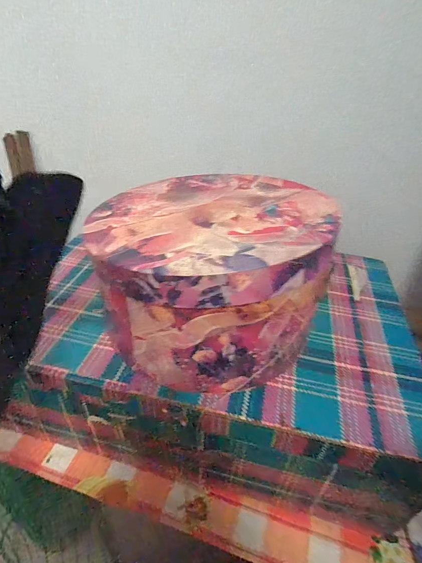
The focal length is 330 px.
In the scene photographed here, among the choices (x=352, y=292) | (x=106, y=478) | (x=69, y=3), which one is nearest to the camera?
(x=106, y=478)

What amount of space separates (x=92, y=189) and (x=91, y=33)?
0.387 meters

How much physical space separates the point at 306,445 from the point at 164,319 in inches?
8.55

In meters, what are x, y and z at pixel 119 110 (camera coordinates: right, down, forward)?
(-0.248, -0.466, 0.877)

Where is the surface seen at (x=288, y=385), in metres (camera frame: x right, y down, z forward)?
(0.099, 0.133, 0.416)

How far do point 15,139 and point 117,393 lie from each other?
79.8cm

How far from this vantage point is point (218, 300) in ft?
1.008

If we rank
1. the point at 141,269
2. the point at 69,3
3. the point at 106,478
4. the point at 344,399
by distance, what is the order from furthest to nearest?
the point at 69,3 → the point at 106,478 → the point at 344,399 → the point at 141,269

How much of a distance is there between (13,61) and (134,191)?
60.1 cm

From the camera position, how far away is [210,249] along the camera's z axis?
0.338 meters

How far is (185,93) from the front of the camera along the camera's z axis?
0.838 m

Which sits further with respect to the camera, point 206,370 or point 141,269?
point 206,370

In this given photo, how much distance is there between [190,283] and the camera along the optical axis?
297 mm

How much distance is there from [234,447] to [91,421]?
20.8cm

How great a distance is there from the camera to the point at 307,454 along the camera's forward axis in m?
0.385

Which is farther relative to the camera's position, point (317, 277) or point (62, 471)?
point (62, 471)

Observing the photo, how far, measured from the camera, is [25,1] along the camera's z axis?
0.739m

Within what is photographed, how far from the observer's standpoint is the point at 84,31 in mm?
789

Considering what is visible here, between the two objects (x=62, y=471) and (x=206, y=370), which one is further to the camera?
(x=62, y=471)

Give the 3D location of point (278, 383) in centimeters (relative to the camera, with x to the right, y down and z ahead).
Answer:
(8.7, 13.1, 41.7)

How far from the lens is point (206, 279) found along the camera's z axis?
29.4cm

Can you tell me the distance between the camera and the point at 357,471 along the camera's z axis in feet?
1.245

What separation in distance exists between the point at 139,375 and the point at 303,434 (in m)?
0.206
